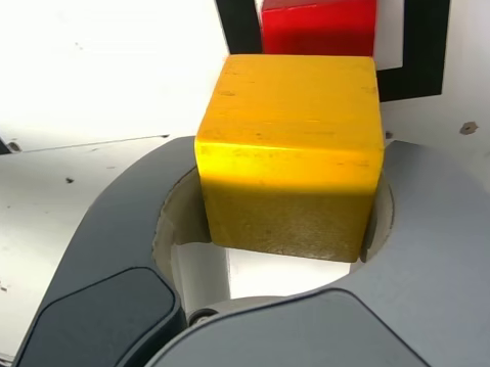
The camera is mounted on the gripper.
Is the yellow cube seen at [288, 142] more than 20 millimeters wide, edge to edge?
yep

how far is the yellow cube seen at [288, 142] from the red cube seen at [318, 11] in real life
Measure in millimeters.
74 millimeters

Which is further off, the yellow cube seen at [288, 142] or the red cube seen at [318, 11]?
the red cube

